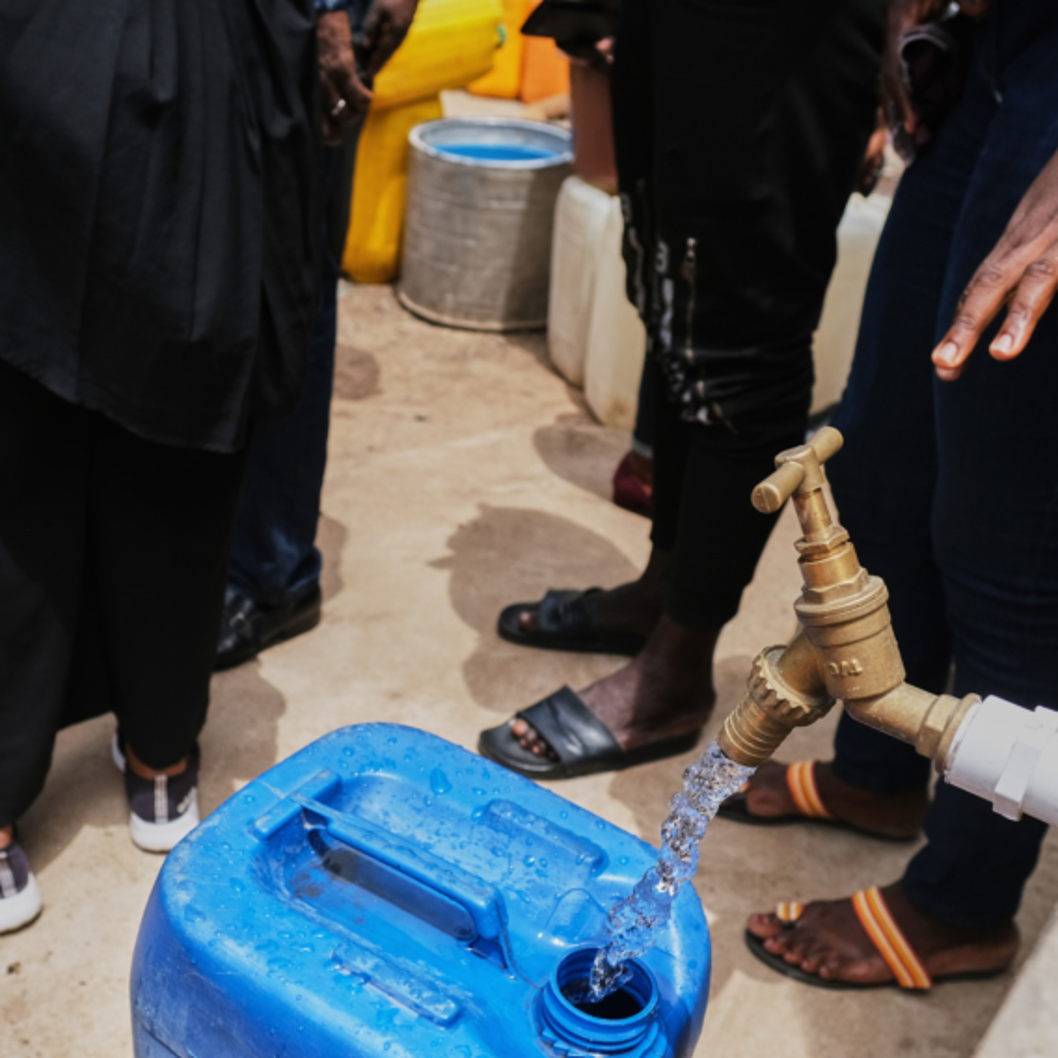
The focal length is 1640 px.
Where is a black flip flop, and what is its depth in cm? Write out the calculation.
Location: (572, 742)
Edges: (479, 738), (693, 746)
Size in the image = sqrt((693 - 479)**2 + (746 - 738)**2) = 214 px
Real size ~ 23.4 cm
Distance from the camera = focal length * real size / size in the image = 1640 * 23.4 / 214 = 179.3 cm
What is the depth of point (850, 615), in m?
0.908
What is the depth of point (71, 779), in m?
1.783
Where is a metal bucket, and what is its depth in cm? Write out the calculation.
Location: (481, 222)
Edges: (464, 326), (498, 122)
Size in the image = sqrt((498 - 464)**2 + (326 - 122)**2) = 207 px
Real size ~ 37.5 cm
Distance from the camera = focal length * real size / size in the image = 1640 * 37.5 / 207 = 297.1 cm
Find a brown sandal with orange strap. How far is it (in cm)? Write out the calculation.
Location: (876, 937)
Edges: (746, 932), (1008, 969)
Size in the image = sqrt((1008 - 746)**2 + (969 - 932)**2) = 265 px
Real size ~ 24.9 cm
Distance from the camera = focal length * real size / size in the image = 1640 * 24.9 / 265 = 154.1 cm
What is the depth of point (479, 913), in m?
1.016
